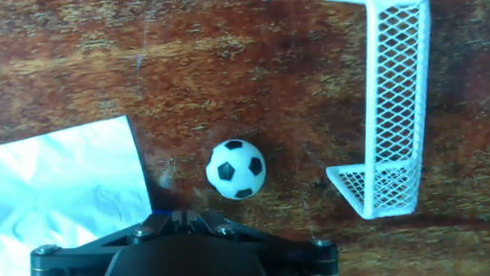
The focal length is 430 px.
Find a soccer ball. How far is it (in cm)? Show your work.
Pixel: (237, 166)
Opposite edges: (215, 147), (257, 190)
Size in pixels = √((257 − 215)² + (190 − 147)²) = 60 px
Actual size ≈ 3.5 cm
Distance = focal length × actual size ÷ size in pixels = 430 × 3.5 ÷ 60 = 25.1 cm
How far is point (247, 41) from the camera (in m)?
0.26
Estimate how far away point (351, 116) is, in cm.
27.5
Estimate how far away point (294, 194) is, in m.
0.29
